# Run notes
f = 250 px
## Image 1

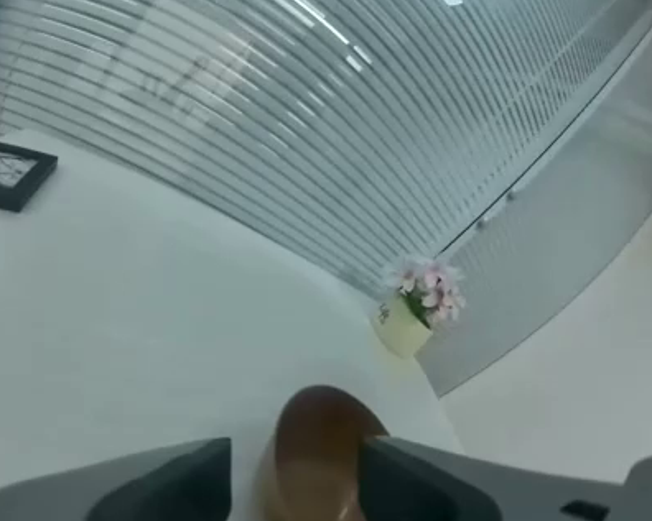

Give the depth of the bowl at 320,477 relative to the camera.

Around 5.8 in.

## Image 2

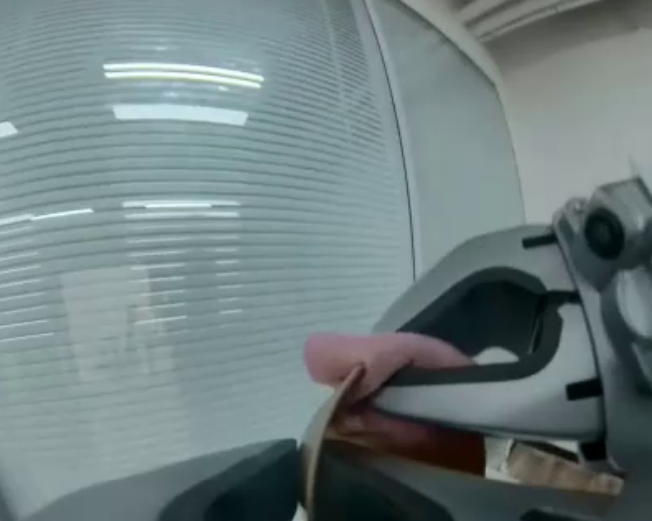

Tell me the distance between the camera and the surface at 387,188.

The camera is 25.2 in from the surface at 387,188.

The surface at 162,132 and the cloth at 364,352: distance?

Straight line: 18.5 in.

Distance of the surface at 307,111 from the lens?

That's 20.9 in.

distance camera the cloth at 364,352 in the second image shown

Roughly 3.9 in from the viewpoint.

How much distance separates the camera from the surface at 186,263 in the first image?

Around 9.4 in.

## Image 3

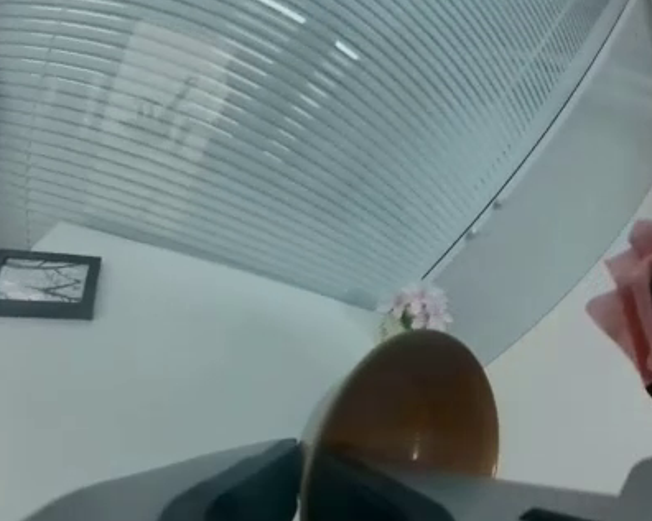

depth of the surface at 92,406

5.5 in.

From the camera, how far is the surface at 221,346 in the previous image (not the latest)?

14.9 in, roughly.

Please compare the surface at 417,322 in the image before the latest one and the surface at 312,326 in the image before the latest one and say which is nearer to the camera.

The surface at 417,322 in the image before the latest one, it seems.

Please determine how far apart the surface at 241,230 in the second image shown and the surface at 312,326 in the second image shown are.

Roughly 9.0 in.

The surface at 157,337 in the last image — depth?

It's 9.7 in away.

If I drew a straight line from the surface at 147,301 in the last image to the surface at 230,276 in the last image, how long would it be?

The distance is about 6.8 in.

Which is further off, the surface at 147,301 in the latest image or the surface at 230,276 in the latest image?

The surface at 230,276 in the latest image is further.

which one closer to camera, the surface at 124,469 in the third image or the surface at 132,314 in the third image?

Pretty sure it's the surface at 124,469 in the third image.

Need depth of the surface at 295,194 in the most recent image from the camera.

18.3 in.

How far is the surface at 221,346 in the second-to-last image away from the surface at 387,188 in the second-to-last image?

They're about 21.1 in apart.

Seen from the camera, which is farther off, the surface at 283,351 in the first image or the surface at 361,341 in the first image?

Farther: the surface at 361,341 in the first image

